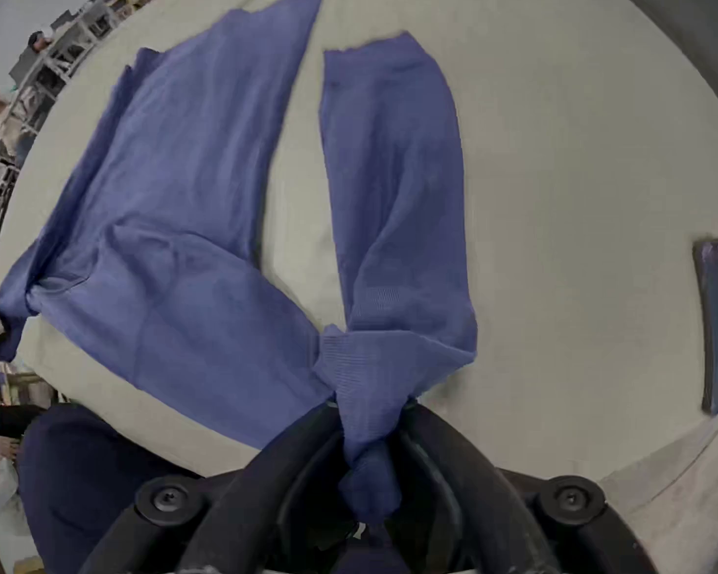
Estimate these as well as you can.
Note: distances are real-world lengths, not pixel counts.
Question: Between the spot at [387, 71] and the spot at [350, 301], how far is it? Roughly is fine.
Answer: 0.18 meters

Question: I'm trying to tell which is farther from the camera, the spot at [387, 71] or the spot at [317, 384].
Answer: the spot at [387, 71]

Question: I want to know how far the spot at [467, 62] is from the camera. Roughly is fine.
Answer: 0.18 meters

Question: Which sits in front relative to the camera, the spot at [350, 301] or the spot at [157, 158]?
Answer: the spot at [350, 301]

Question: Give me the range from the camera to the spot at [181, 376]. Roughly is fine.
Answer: 0.16 meters

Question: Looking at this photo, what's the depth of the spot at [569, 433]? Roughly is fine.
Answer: 0.12 meters

